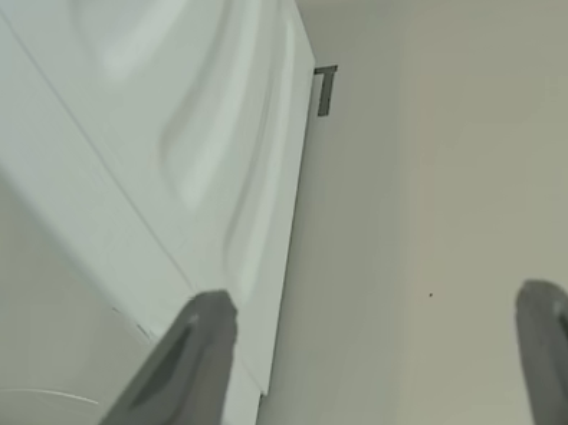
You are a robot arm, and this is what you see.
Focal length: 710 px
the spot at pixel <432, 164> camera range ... 60 cm
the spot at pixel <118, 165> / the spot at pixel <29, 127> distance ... 6 cm
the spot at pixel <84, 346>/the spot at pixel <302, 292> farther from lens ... the spot at pixel <302, 292>
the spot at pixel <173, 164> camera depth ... 40 cm
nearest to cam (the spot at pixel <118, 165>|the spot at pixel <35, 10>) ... the spot at pixel <35, 10>
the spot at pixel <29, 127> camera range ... 29 cm
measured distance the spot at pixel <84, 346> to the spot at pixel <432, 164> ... 34 cm
